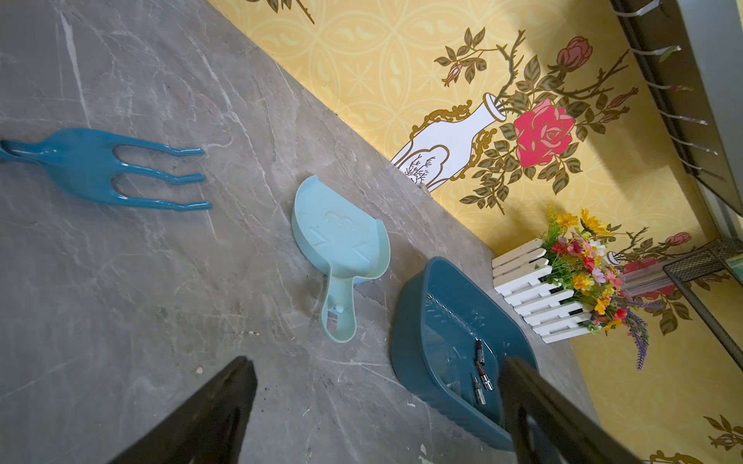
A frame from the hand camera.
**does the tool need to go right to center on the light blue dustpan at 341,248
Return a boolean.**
false

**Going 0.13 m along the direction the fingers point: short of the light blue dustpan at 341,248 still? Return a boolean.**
true

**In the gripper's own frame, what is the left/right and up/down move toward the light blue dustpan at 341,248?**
left by 0.041 m, down by 0.090 m

